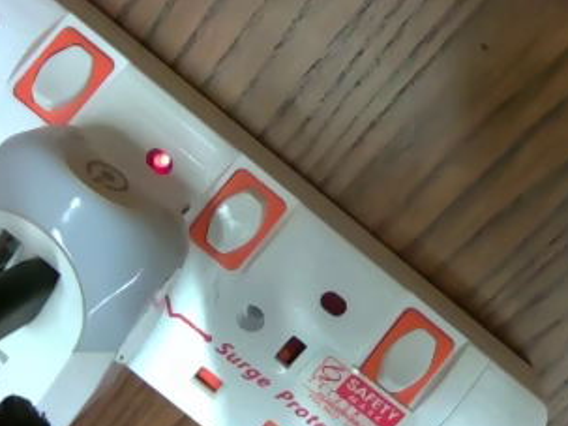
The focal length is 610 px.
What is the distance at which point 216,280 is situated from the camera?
0.15 meters

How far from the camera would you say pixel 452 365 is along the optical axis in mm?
148

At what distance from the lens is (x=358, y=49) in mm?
156

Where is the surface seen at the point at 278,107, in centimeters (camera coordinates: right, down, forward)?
(-0.1, -2.8, 16.5)

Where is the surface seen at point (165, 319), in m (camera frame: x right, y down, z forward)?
(-0.030, 0.028, 0.162)

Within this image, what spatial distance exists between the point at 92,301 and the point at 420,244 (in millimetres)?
86

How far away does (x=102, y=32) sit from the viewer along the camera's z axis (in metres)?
0.16

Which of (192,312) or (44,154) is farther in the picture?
(192,312)

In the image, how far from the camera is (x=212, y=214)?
5.97 inches

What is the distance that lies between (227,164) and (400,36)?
0.05 meters

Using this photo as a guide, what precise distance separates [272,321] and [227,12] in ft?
0.27

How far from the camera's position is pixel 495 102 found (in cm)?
15.1

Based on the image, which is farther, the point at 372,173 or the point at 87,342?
the point at 372,173

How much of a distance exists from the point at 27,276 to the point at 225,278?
1.92 inches

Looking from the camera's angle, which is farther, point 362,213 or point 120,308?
point 362,213

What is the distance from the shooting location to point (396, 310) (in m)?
0.15

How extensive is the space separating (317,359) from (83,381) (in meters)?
0.06

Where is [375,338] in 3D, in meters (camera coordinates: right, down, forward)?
(0.023, 0.031, 0.150)

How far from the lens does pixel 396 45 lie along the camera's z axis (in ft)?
0.51

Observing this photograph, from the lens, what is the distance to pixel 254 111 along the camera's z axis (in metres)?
0.17
